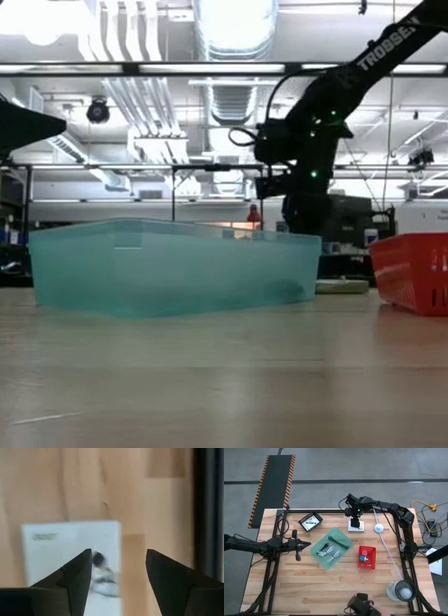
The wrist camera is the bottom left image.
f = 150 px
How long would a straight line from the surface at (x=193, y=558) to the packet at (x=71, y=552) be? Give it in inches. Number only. 5.2
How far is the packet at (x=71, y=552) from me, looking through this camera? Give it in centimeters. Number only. 14.9
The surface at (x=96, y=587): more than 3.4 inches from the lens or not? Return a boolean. True
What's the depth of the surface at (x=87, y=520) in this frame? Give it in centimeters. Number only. 14.8
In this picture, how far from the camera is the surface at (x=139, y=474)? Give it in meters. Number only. 0.149
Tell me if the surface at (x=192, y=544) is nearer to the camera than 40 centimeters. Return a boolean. True
